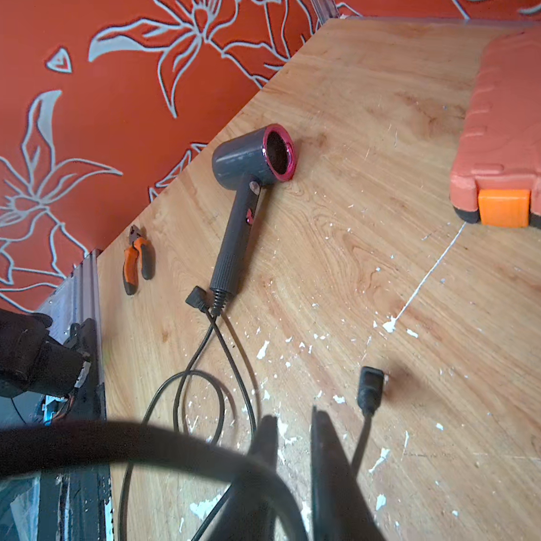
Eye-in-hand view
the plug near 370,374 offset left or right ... right 2.4 inches
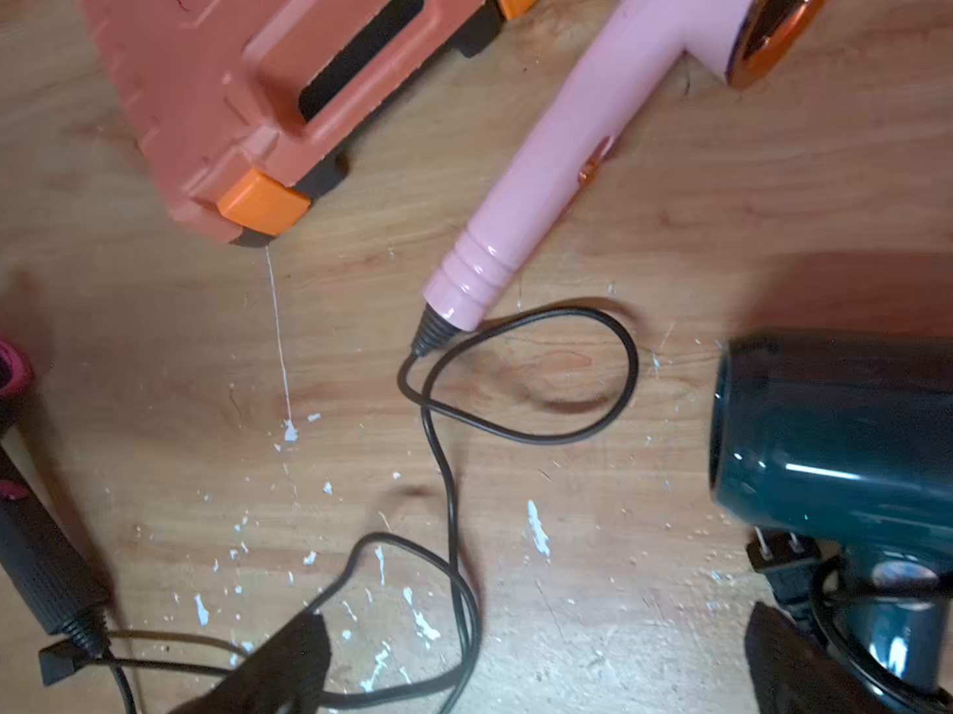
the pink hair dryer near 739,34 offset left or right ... right 2.5 inches
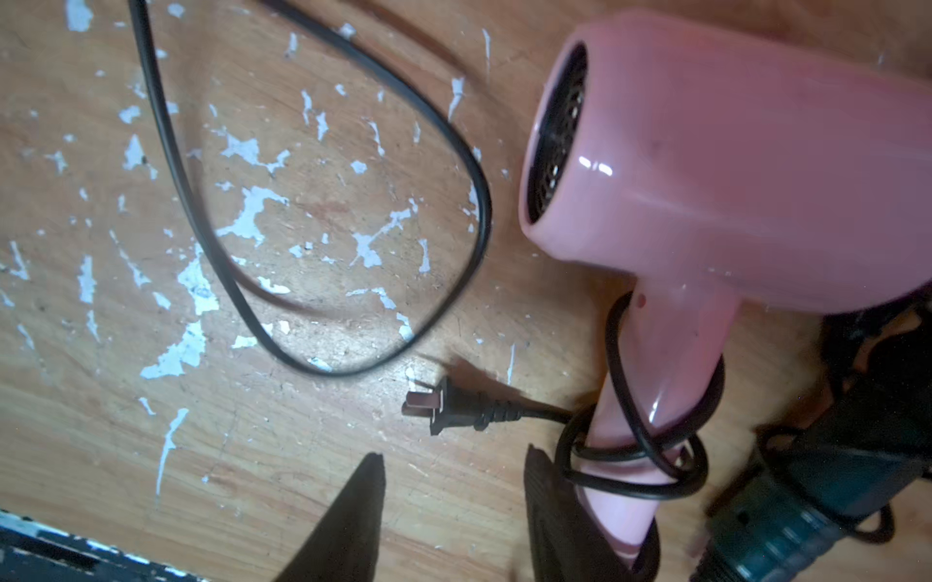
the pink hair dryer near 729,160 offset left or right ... right 2.8 inches
